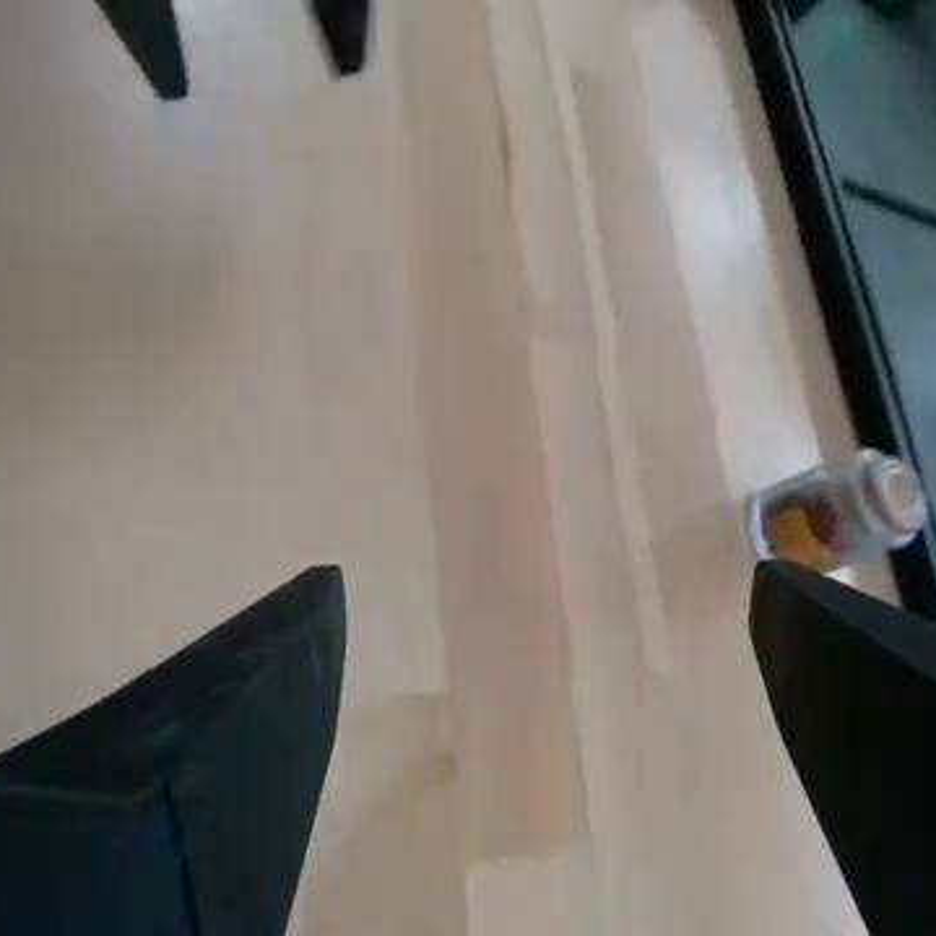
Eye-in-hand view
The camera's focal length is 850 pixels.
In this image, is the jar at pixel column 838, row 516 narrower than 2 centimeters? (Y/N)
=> N
